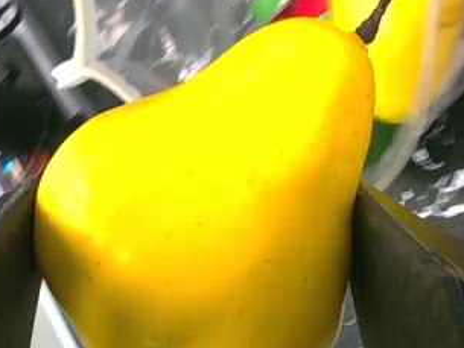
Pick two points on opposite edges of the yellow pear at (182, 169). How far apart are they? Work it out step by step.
True size ≈ 6.2 cm
Edge pixels: (61, 146), (351, 202)
Size in the image = √((351 − 61)² + (202 − 146)²) = 295 px
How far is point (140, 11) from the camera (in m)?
0.506
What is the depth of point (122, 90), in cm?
25.2
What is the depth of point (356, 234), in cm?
13.3
